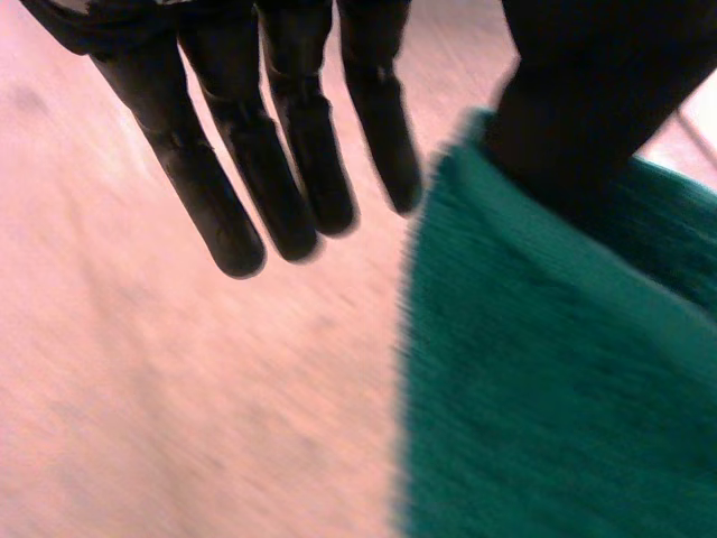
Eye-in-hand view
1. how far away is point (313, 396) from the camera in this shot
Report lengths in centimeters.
Maybe 66.5 centimeters.
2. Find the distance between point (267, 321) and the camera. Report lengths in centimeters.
Approximately 69.2 centimeters.
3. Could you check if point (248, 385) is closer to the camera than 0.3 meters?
no
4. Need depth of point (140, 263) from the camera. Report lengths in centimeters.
65.0 centimeters, roughly.
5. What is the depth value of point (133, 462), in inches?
Its depth is about 20.8 inches.
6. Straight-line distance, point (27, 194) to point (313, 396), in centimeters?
I get 50.7 centimeters.
